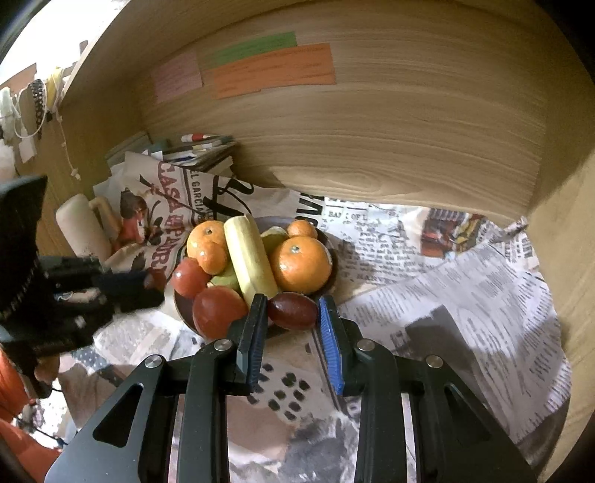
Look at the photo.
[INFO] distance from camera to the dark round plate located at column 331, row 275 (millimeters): 233
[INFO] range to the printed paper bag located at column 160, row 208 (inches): 14
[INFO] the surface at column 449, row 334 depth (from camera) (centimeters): 17
